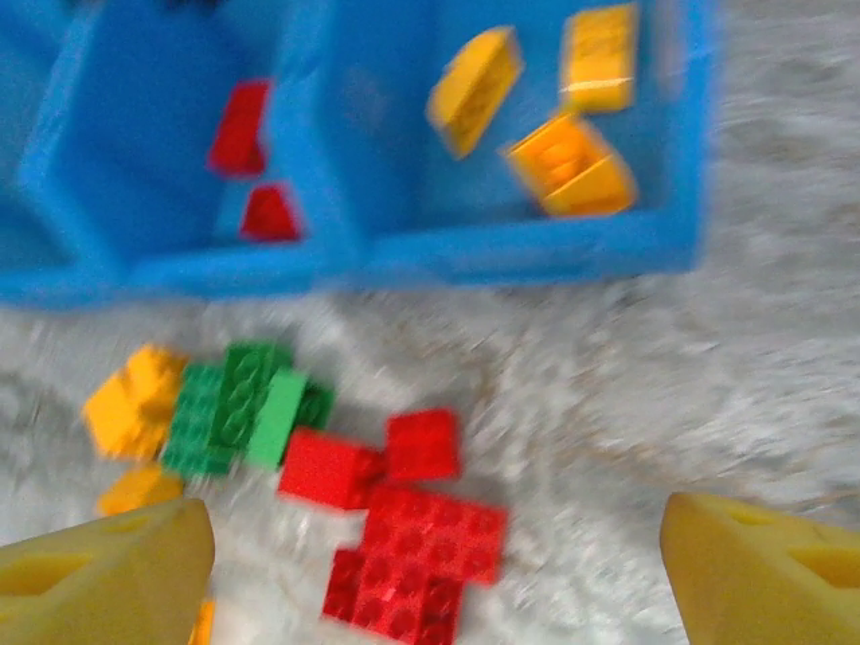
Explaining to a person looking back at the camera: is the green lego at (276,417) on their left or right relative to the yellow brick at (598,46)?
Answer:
right
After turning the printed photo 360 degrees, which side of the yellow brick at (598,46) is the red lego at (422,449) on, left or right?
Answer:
left
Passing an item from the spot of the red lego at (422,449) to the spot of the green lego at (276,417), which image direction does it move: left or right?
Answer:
left
